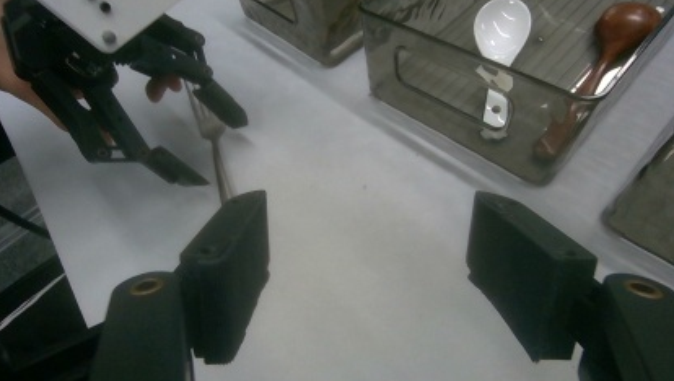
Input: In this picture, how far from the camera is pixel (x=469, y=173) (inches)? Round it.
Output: approximately 9 in
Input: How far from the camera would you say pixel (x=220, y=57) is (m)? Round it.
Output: approximately 0.36 m
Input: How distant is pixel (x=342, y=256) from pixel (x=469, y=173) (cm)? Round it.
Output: approximately 10 cm
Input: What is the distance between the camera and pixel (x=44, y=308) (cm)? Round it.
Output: approximately 29 cm
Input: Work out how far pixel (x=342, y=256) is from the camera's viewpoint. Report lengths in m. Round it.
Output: approximately 0.22 m
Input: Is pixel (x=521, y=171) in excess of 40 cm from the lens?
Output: no
